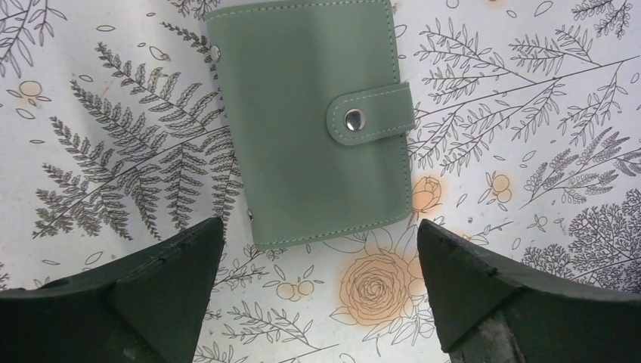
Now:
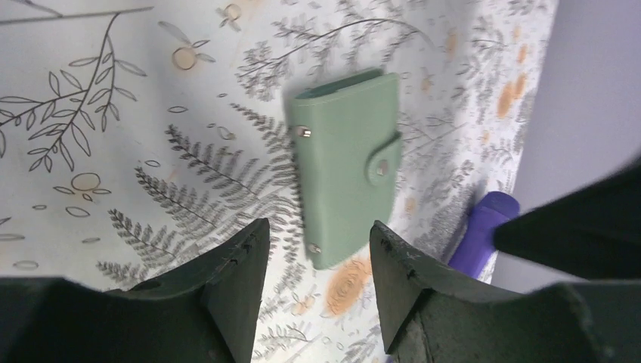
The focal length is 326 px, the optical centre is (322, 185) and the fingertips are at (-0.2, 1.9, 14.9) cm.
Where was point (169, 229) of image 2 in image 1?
[107, 146]
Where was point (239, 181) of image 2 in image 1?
[181, 107]
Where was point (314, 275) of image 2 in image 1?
[311, 252]
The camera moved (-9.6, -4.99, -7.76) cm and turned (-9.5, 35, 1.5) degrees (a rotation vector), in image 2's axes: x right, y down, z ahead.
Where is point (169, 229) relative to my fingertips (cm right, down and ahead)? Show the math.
In image 1: (107, 146)
Lens distortion: small
Without the rotation = (107, 146) rotated by (9.5, -35, -1.5) degrees = (-557, 13)
Parallax in x = -557 − 169 = -726 px
Pixels from centre = -557 − 322 = -879 px
Depth = (focal length × move right − pixels from centre × move ahead) / parallax = (326 × (-9.6) − (-879) × (-7.76)) / (-726) = (-3129.6 − 6821.04) / (-726) = -9950.64 / (-726) = 13.7 cm
Right of the camera = (x − centre x) × depth / focal length = (169 − 322) × 13.7 / 326 = -6.4 cm
Down from the camera = (y − centre y) × depth / focal length = (229 − 185) × 13.7 / 326 = 1.8 cm
Offset = (right, down, depth) − fingertips = (-6.4, 1.8, 13.7) − (-0.2, 1.9, 14.9) = (-6.2, -0.1, -1.2) cm
Would closing now pinch that exact spot? no
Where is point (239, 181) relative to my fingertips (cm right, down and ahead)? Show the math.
In image 1: (181, 107)
Lens distortion: small
Without the rotation = (181, 107) rotated by (9.5, -35, -1.5) degrees = (-254, -35)
Parallax in x = -254 − 239 = -493 px
Pixels from centre = -254 − 322 = -576 px
Depth = (focal length × move right − pixels from centre × move ahead) / parallax = (326 × (-9.6) − (-576) × (-7.76)) / (-493) = (-3129.6 − 4469.76) / (-493) = -7599.36 / (-493) = 15.4 cm
Right of the camera = (x − centre x) × depth / focal length = (239 − 322) × 15.4 / 326 = -3.9 cm
Down from the camera = (y − centre y) × depth / focal length = (181 − 185) × 15.4 / 326 = -0.2 cm
Offset = (right, down, depth) − fingertips = (-3.9, -0.2, 15.4) − (-0.2, 1.9, 14.9) = (-3.7, -2.1, 0.5) cm
Would closing now pinch that exact spot? no
